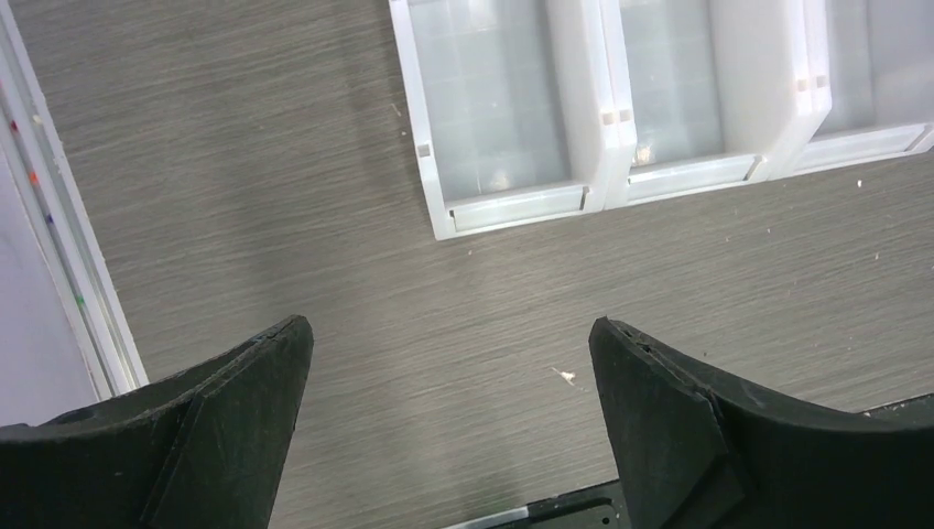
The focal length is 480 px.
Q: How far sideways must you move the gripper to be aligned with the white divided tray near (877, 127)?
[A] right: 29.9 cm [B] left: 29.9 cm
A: A
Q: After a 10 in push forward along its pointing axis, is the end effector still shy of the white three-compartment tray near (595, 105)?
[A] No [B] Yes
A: A
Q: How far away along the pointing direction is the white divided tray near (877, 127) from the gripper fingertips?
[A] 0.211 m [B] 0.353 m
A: A
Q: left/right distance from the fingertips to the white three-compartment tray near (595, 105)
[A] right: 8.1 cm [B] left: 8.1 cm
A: A
